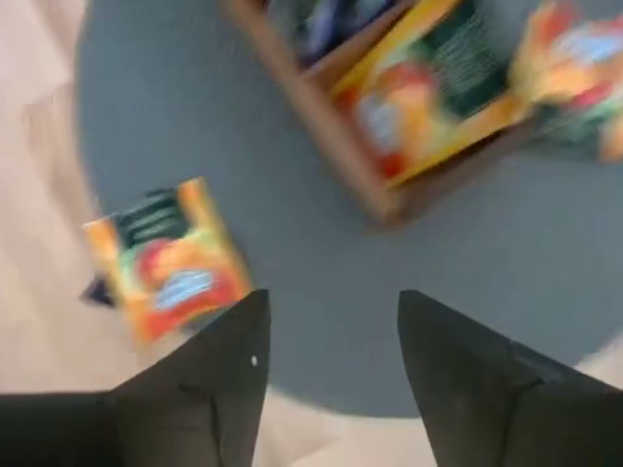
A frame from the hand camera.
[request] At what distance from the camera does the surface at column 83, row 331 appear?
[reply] 25.1 cm
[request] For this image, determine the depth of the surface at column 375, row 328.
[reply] 24.1 cm
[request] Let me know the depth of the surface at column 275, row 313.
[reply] 24.4 cm
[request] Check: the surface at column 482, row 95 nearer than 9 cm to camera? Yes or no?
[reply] No
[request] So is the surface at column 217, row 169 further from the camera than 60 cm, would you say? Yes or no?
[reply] No
